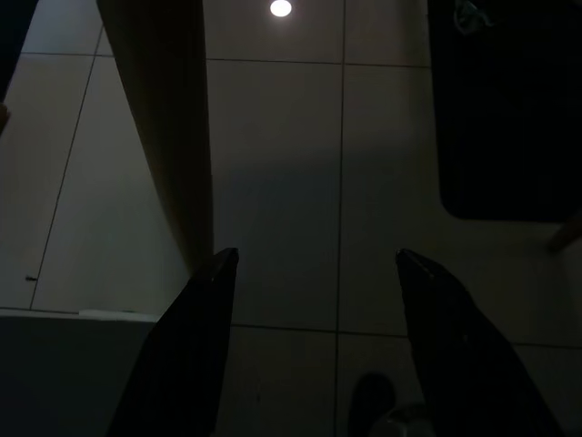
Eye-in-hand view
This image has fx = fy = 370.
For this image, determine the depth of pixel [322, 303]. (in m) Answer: about 0.703 metres
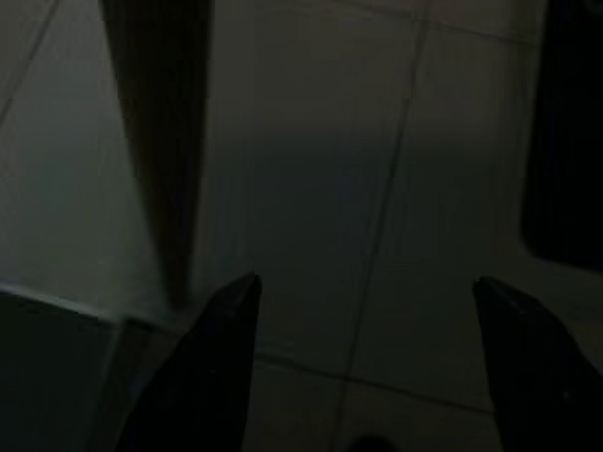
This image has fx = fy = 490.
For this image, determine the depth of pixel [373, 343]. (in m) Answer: about 0.675 metres
